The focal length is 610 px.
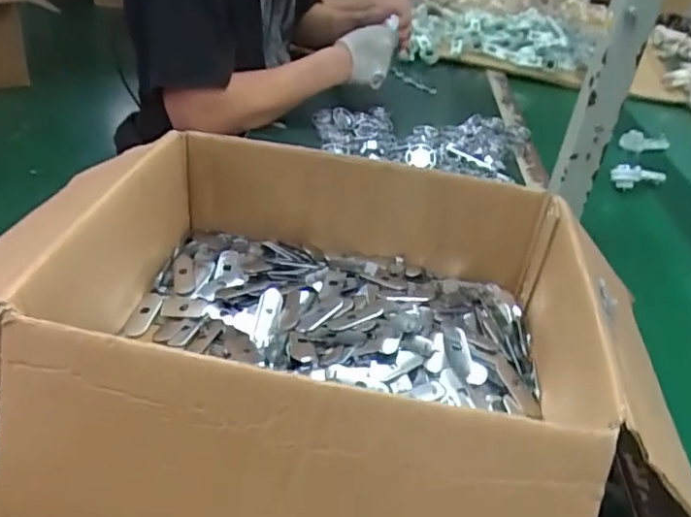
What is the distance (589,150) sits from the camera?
2.166 ft

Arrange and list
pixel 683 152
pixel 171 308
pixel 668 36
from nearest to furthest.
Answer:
pixel 171 308 < pixel 683 152 < pixel 668 36

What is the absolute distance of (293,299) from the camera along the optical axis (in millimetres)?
530

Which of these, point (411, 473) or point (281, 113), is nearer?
point (411, 473)

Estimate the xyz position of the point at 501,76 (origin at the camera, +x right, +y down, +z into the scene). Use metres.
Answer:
(0.311, -0.365, 1.218)

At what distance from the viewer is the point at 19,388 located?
0.34m

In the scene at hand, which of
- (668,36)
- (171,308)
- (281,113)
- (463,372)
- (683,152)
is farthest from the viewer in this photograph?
(668,36)

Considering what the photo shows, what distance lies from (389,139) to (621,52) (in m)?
0.32

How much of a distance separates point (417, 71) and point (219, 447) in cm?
103.5

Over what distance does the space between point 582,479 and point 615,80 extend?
43.5 cm

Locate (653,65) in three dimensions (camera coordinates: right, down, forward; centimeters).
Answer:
(75.9, -47.6, 150.3)

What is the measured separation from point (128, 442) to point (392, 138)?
0.60m

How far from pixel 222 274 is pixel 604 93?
1.383 ft

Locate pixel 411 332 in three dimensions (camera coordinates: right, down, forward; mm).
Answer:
(53, 60, 493)

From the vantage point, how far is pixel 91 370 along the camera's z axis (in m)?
0.33

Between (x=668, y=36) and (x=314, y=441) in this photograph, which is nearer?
(x=314, y=441)

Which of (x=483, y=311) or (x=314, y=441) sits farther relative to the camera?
(x=483, y=311)

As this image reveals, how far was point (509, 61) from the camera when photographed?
4.097 ft

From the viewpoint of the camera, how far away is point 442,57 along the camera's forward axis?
1.24 meters

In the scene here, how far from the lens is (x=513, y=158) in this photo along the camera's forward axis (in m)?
0.91

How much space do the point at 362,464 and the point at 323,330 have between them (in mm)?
177

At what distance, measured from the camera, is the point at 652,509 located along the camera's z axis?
0.42 meters

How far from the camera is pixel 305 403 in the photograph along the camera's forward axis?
0.31 meters
